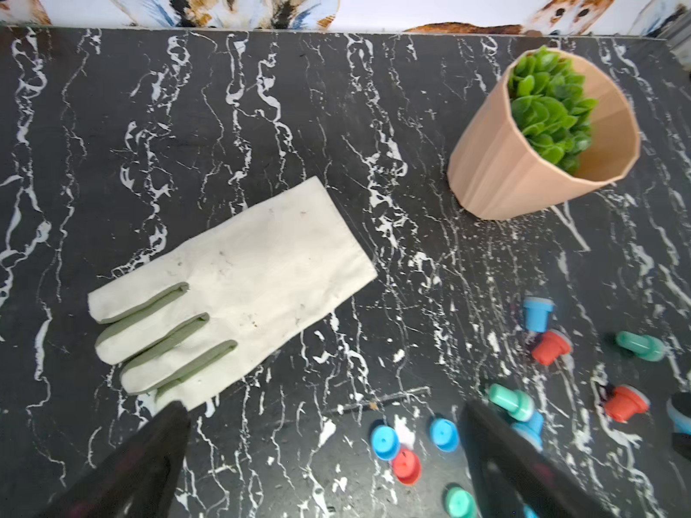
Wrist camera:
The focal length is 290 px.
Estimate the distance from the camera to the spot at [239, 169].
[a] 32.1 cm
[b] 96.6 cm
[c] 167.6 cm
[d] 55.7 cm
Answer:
a
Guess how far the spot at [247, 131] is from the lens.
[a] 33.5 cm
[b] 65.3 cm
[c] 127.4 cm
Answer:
a
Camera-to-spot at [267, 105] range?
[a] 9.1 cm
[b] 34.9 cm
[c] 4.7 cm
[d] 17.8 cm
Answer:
b
